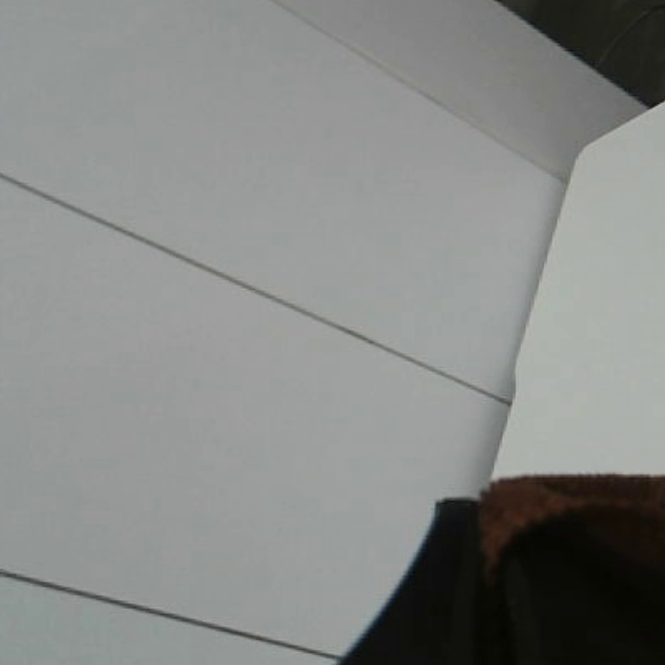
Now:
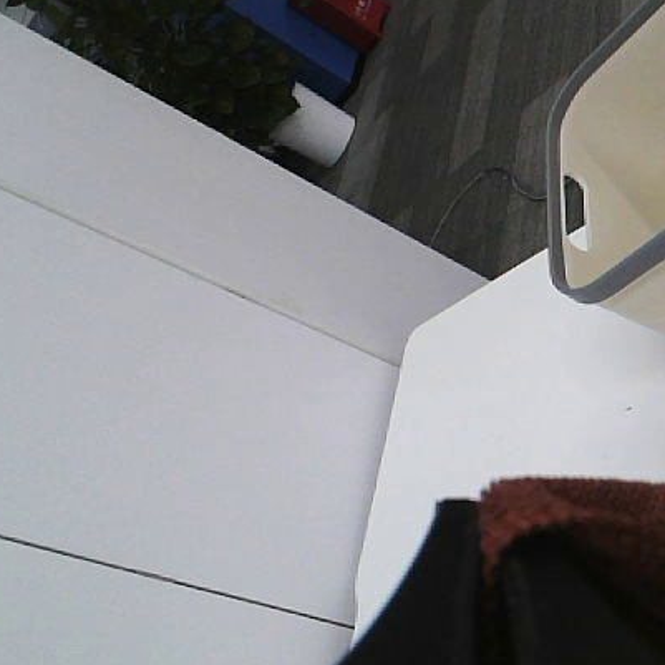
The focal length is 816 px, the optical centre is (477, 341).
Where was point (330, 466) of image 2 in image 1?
[501, 260]
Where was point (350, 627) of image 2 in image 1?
[507, 403]
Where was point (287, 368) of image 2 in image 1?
[469, 169]
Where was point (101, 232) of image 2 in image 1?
[317, 25]
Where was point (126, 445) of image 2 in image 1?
[336, 216]
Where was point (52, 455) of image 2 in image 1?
[279, 215]
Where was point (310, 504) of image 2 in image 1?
[483, 290]
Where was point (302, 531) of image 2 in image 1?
[475, 311]
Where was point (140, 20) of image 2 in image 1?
out of view
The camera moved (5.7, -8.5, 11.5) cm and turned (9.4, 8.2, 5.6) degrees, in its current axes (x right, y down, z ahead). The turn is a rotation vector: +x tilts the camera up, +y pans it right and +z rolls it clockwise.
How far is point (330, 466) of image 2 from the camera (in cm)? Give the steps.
Same point in image 1: (501, 260)
Lens distortion: small
Without the rotation = (501, 260) rotated by (-9.4, -8.2, -5.6) degrees = (382, 398)
Parallax in y = 398 - 466 = -68 px
Pixels from centre = 398 - 341 = 57 px
Depth = (focal length × move down - pixels from centre × move ahead) / parallax = (816 × (-8.5) - 57 × 11.5) / (-68) = (-6936 - 655.5) / (-68) = -7591.5 / (-68) = 111.6 cm
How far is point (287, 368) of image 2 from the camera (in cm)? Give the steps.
Same point in image 1: (469, 169)
Lens distortion: small
Without the rotation = (469, 169) rotated by (-9.4, -8.2, -5.6) degrees = (342, 311)
Parallax in y = 311 - 368 = -57 px
Pixels from centre = 311 - 341 = -30 px
Depth = (focal length × move down - pixels from centre × move ahead) / parallax = (816 × (-8.5) - (-30) × 11.5) / (-57) = (-6936 - (-345)) / (-57) = -6591 / (-57) = 115.6 cm
